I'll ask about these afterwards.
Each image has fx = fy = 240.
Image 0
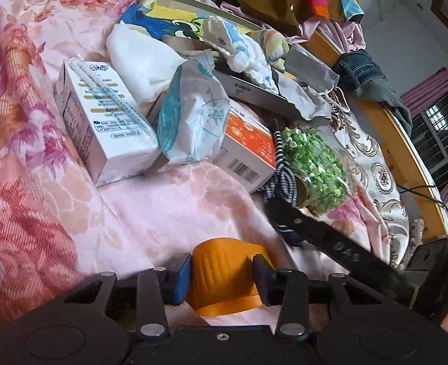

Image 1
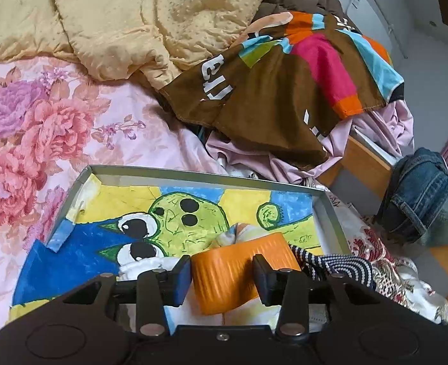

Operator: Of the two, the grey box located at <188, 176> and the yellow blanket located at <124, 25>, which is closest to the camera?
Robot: grey box
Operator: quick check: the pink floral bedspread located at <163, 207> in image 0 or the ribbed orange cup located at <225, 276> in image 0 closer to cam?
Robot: ribbed orange cup
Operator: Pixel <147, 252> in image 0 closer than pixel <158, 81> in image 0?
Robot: yep
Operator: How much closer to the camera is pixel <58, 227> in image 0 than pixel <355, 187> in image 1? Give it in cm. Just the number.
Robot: 31.8
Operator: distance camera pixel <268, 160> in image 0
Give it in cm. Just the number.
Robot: 22.7
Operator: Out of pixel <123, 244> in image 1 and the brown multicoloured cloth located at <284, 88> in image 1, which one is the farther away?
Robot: brown multicoloured cloth located at <284, 88> in image 1
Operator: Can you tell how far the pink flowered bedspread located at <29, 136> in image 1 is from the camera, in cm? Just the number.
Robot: 29.3
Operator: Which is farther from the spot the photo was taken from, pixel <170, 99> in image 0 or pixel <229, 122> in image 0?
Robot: pixel <229, 122> in image 0
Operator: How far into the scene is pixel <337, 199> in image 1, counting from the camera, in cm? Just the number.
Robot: 39.3
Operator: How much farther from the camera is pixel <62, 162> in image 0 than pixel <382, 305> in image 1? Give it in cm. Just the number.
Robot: 4.4
